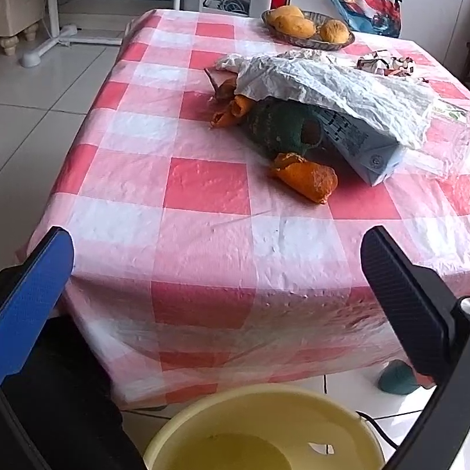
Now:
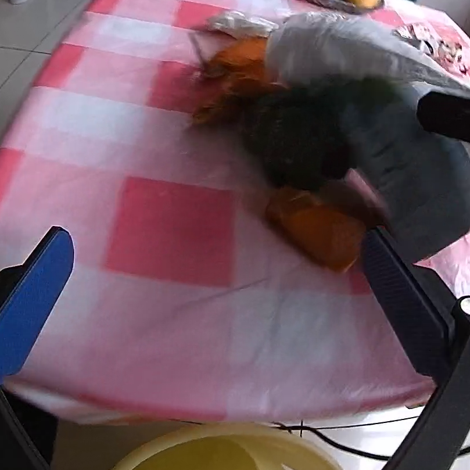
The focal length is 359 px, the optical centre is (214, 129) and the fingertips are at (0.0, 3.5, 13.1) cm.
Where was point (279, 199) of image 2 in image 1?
[276, 162]
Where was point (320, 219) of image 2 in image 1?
[304, 170]
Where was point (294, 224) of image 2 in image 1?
[287, 175]
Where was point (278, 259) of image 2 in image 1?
[279, 199]
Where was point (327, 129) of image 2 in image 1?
[300, 114]
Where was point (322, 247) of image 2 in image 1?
[307, 187]
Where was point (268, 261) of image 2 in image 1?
[272, 201]
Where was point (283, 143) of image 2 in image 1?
[274, 128]
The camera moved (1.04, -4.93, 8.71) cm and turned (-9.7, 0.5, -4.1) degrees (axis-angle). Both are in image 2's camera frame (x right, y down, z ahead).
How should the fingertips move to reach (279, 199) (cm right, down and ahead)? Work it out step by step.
In image 1: (276, 162)
Lens distortion: small
Corrected for the turn = (276, 162) rotated by (9.7, -0.5, 4.1) degrees = (272, 105)
Disparity in y = 105 − 199 = -94 px
Pixels from centre = 105 − 129 = -24 px
Depth = (focal length × move down − pixels from centre × move ahead) ÷ disparity = (359 × (-4.93) − (-24) × 8.71) ÷ (-94) = (-1769.87 − (-209.04)) ÷ (-94) = -1560.83 ÷ (-94) = 16.6 cm
Right of the camera = (x − centre x) × depth ÷ focal length = (279 − 214) × 16.6 ÷ 359 = 3.0 cm
Down from the camera = (y − centre y) × depth ÷ focal length = (199 − 129) × 16.6 ÷ 359 = 3.2 cm
From the fingertips = (right, down, depth) − fingertips = (3.0, 3.2, 16.6) − (0.0, 3.5, 13.1) = (3.0, -0.3, 3.5) cm
Would the fingertips close on that exact spot? no
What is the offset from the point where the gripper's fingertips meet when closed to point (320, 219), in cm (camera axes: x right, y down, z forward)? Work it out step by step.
In image 1: (304, 170)
Lens distortion: small
Corrected for the turn = (304, 170) rotated by (9.7, -0.5, 4.1) degrees = (299, 115)
Disparity in y = 115 − 219 = -104 px
Pixels from centre = 115 − 129 = -14 px
Depth = (focal length × move down − pixels from centre × move ahead) ÷ disparity = (359 × (-4.93) − (-14) × 8.71) ÷ (-104) = (-1769.87 − (-121.94)) ÷ (-104) = -1647.93 ÷ (-104) = 15.8 cm
Right of the camera ≈ 4.9 cm
Down from the camera ≈ 4.2 cm
From the fingertips = (right, down, depth) − fingertips = (4.9, 4.2, 15.8) − (0.0, 3.5, 13.1) = (4.9, 0.7, 2.7) cm
Would the fingertips close on that exact spot? no
